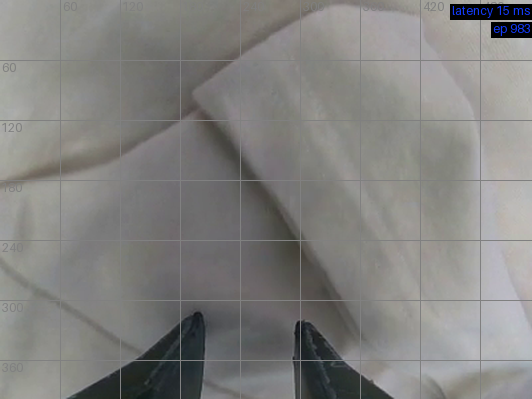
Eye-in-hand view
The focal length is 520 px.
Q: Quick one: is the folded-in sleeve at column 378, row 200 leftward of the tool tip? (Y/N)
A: N.
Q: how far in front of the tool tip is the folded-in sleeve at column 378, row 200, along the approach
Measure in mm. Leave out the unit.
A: 18
